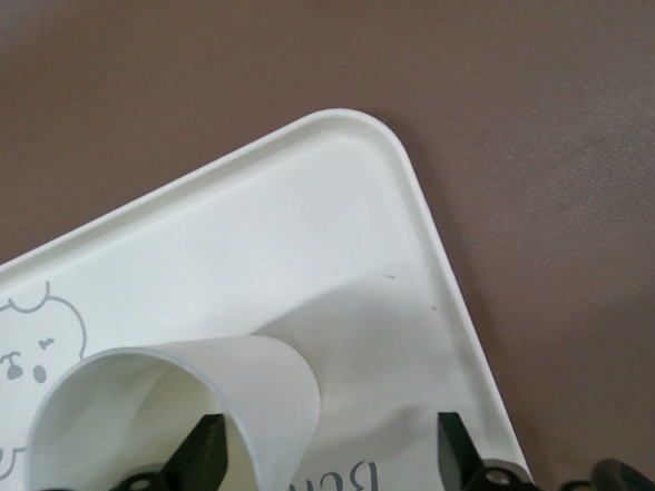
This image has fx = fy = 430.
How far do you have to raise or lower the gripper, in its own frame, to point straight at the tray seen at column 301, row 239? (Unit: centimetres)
up by 6.9 cm
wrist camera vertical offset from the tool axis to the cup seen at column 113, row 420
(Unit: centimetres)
up by 0.6 cm
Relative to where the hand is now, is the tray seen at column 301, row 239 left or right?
left
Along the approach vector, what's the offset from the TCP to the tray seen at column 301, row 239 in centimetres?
4.1 cm
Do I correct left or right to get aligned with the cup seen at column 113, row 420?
left
